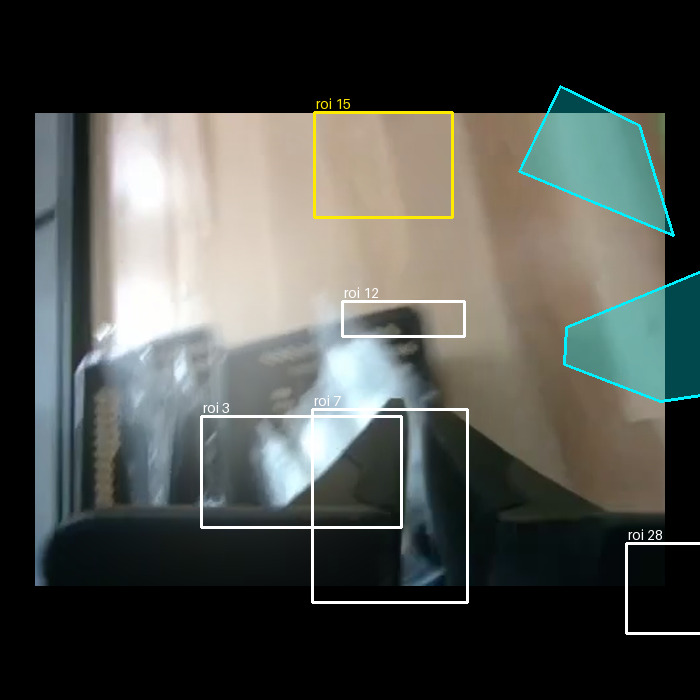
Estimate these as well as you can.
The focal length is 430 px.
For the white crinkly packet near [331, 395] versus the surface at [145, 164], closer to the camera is the white crinkly packet near [331, 395].
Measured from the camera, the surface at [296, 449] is 0.184 meters away.
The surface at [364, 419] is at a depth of 0.169 meters.
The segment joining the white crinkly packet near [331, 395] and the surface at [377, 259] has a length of 0.099 meters.
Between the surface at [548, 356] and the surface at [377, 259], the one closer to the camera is the surface at [548, 356].
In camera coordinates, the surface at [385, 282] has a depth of 0.243 meters.
